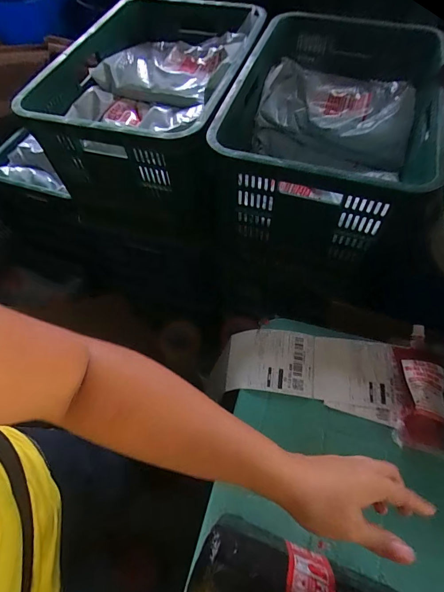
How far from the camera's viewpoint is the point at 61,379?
0.234 meters

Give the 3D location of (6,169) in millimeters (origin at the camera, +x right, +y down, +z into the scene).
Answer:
(-630, -369, 995)

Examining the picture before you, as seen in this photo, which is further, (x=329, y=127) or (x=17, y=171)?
(x=17, y=171)

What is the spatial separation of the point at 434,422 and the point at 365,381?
0.100 metres

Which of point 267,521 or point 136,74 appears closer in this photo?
point 267,521

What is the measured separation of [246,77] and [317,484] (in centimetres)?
66.4

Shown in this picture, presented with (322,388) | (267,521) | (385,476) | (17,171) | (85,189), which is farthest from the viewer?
(17,171)

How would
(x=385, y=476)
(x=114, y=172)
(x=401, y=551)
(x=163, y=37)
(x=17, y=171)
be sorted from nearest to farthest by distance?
(x=401, y=551)
(x=385, y=476)
(x=114, y=172)
(x=163, y=37)
(x=17, y=171)

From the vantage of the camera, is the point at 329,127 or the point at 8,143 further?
the point at 8,143

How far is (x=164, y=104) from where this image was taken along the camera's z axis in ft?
2.523

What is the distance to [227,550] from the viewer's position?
1.109 ft

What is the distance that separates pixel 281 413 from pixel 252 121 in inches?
24.96

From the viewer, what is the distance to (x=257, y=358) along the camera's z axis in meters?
0.531

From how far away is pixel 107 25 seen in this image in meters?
0.873

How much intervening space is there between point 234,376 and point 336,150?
574mm

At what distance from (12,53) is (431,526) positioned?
5.737ft

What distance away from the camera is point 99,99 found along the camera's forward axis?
0.766m

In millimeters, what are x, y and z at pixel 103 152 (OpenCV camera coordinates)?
(-214, -259, 613)

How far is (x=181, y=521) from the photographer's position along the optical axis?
0.880 meters

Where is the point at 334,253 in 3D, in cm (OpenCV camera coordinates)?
(21.0, -8.0, 63.6)

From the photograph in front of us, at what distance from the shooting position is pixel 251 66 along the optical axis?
2.163 ft

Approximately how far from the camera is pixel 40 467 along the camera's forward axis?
0.377 metres

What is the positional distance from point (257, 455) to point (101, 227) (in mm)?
723
